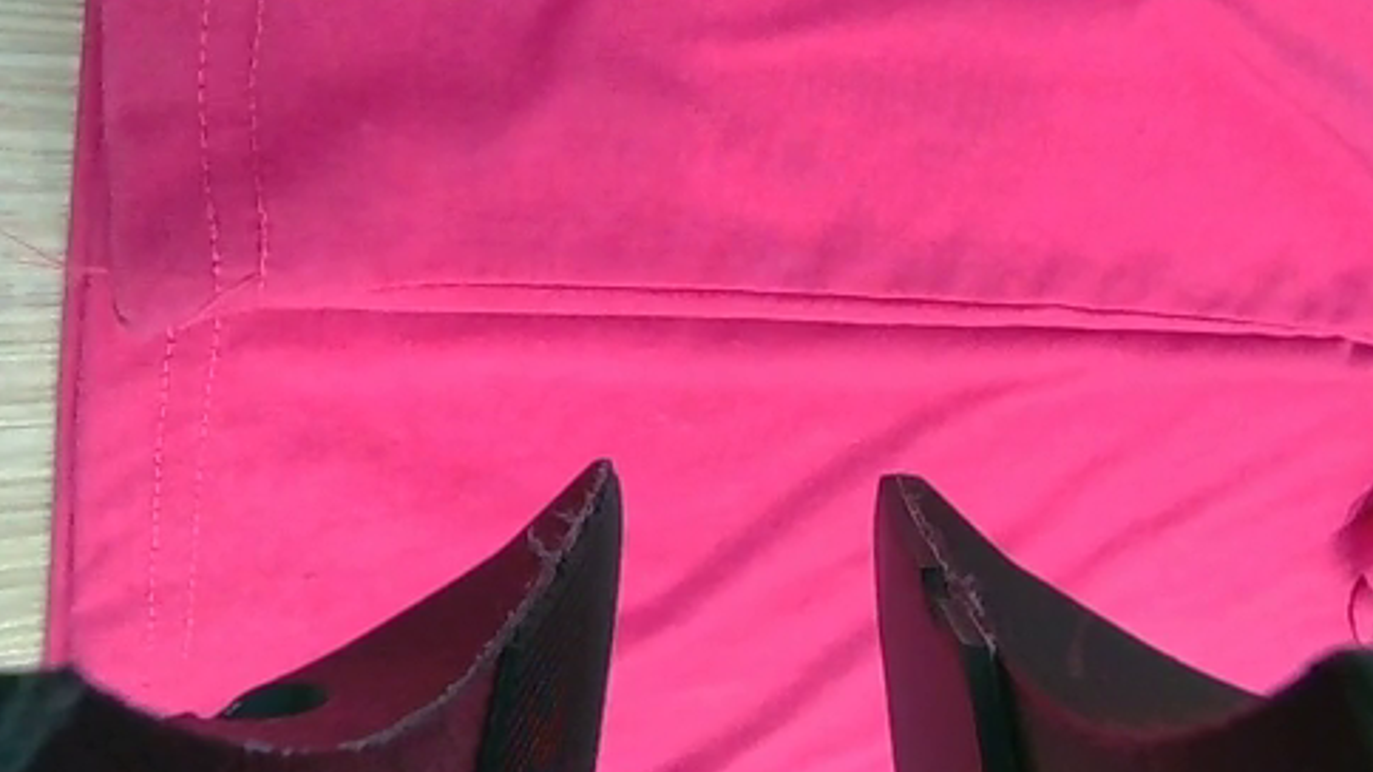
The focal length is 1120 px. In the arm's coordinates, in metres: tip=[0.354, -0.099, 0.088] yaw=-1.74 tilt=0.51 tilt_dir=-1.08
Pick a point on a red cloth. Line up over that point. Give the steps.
Red cloth: at (730, 80)
Where the gripper would land: (598, 255)
Offset right in the picture: about 0.026 m
Offset up in the picture: about 0.030 m
Picture right, in the arm's axes = (cos(yaw), sin(yaw)) = (cos(-1.74), sin(-1.74)) = (-0.168, -0.986)
Picture up, in the arm's axes = (-sin(yaw), cos(yaw)) = (0.986, -0.168)
Move = offset right * picture right + offset up * picture up = 0.026 * (-0.168, -0.986) + 0.030 * (0.986, -0.168) = (0.025, -0.031) m
Goal = tip + move = (0.354, -0.099) + (0.025, -0.031) = (0.379, -0.130) m
Length of the move = sqrt(0.025^2 + (-0.031)^2) = 0.040 m
Lined up to begin with (within 0.02 m)? 0.040 >= 0.02, so no
